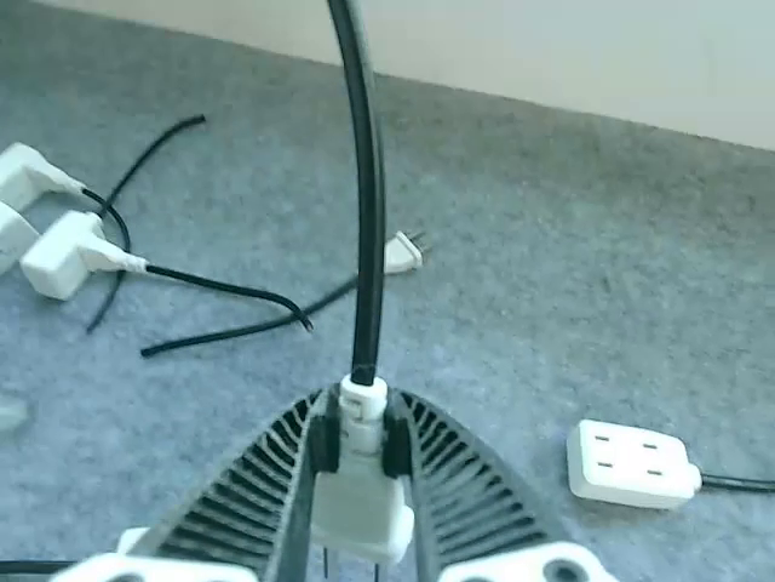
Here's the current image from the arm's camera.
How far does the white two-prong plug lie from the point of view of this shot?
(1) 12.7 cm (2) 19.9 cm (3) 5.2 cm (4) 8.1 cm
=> 1
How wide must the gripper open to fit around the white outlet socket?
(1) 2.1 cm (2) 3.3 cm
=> 2
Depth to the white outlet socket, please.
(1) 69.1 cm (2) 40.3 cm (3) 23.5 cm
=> 3
